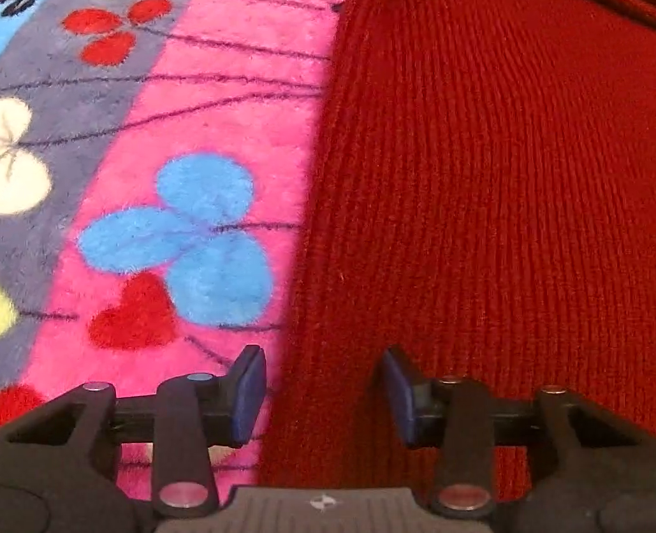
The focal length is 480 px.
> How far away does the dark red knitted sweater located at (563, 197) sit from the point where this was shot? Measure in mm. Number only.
208
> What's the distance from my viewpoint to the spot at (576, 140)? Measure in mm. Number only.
225
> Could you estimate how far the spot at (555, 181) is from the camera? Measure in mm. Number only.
212
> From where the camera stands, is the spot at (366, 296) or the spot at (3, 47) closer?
spot at (366, 296)
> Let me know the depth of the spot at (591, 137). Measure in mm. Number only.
228
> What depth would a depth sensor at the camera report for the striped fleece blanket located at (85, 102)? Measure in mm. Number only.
200
